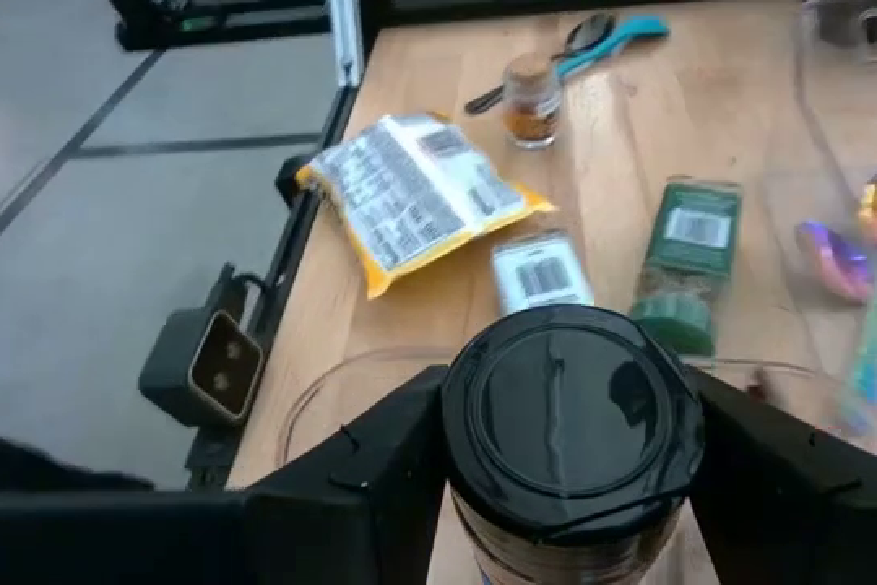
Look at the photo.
Would denying that the black lid is to the left of the yellow packet at pixel 414,189 be a mistake?
no
Looking at the front of a transparency of this image, is the black lid on the left or right of the yellow packet at pixel 414,189?
right
If a sensor reports each object's distance from the lens in meters, which reading would be higher, the yellow packet at pixel 414,189 or the black lid?
the yellow packet
When painting this scene from back to front, would the yellow packet at pixel 414,189 be painted after the black lid?
no
